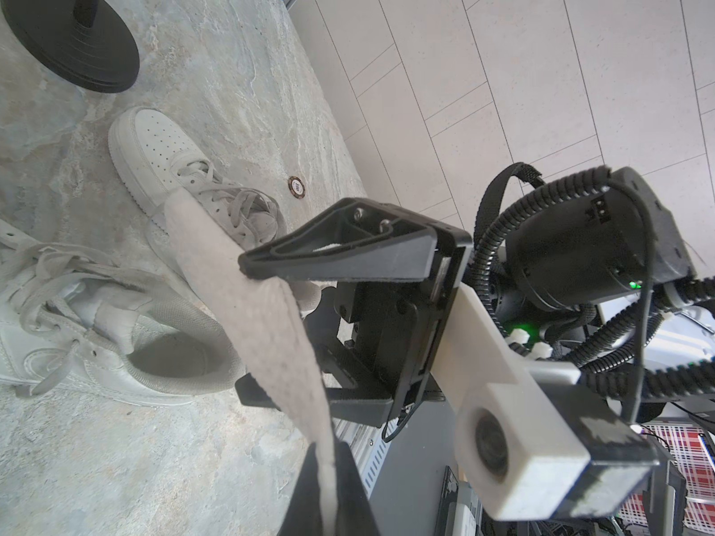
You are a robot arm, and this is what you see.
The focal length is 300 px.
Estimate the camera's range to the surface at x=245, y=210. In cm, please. Approximately 29.7 cm.
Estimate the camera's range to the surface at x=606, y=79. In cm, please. Approximately 59.1 cm.
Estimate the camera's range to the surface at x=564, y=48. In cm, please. Approximately 59.1 cm.
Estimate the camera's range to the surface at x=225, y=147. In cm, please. Approximately 42.8 cm.
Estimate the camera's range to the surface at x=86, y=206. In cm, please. Approximately 27.1 cm.
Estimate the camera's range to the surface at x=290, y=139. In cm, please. Approximately 56.2 cm.
